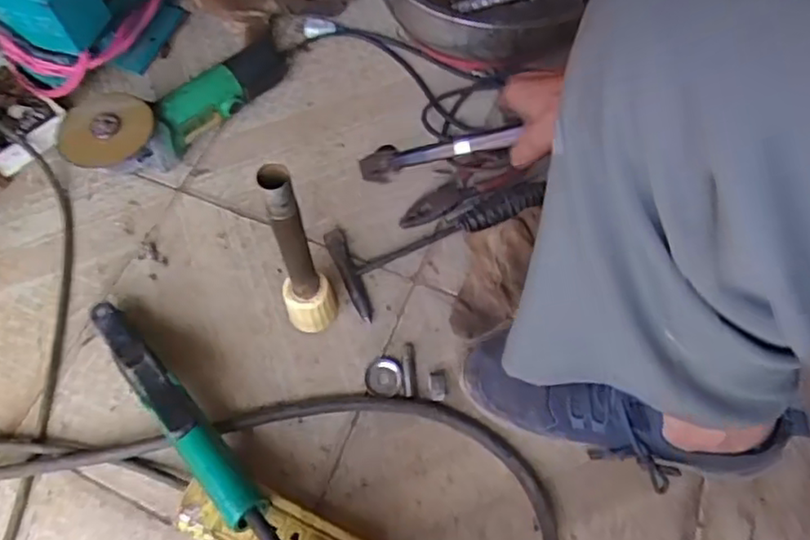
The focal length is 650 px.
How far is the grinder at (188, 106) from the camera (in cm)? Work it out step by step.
Edge pixels: (58, 152), (289, 68)
Real size ≈ 28.7 cm
Size in the image = √((289 − 58)² + (152 − 68)²) = 246 px
Distance from the camera = focal length × real size ÷ size in the image = 650 × 28.7 ÷ 246 = 75.8 cm
